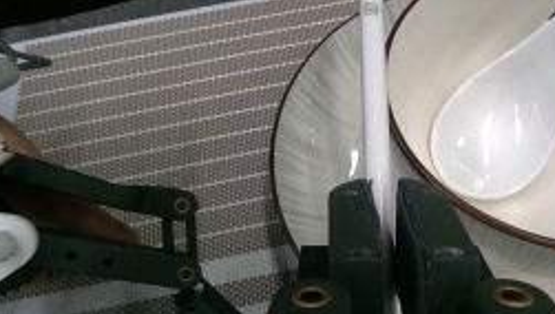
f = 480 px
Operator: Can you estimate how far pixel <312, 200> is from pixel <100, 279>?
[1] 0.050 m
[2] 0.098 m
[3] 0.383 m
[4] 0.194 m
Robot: [2]
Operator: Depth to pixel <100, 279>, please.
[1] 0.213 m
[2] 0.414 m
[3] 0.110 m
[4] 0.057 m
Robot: [1]
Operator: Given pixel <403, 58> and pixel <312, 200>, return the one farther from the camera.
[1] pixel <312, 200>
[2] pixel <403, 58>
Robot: [1]
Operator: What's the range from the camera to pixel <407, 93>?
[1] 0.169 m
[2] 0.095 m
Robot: [1]
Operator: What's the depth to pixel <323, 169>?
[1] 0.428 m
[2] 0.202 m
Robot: [2]
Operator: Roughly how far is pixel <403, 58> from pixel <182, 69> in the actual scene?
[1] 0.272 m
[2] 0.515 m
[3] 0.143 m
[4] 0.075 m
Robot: [3]
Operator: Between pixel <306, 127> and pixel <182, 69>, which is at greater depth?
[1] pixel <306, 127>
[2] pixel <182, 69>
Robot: [2]
